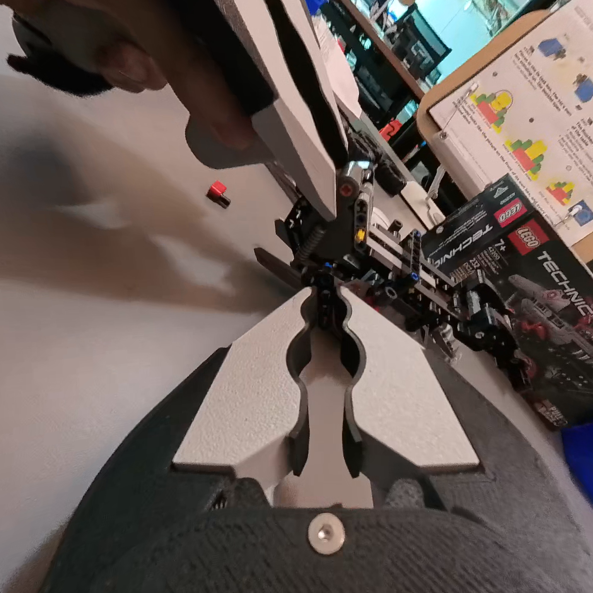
Q1. In this picture, how far from the camera is pixel (x=498, y=455), in centimeters? A rough figure will do. Answer in JSON.
A1. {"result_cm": 6}

Q2. Which one's further back, pixel (x=343, y=250) or pixel (x=3, y=559)? Answer in JSON.
A2. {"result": "pixel (x=343, y=250)"}

Q3. Looking at this photo, what's the depth of pixel (x=38, y=159), in centimeters? A rough figure will do. Answer in JSON.
A3. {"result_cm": 17}

Q4. Pixel (x=392, y=170) and pixel (x=131, y=98): which one is nearer to the camera? Answer in JSON.
A4. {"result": "pixel (x=131, y=98)"}

Q5. what depth is pixel (x=466, y=483) at
Measure in centimeters. A rough figure will do. Answer in JSON.
A5. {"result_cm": 5}

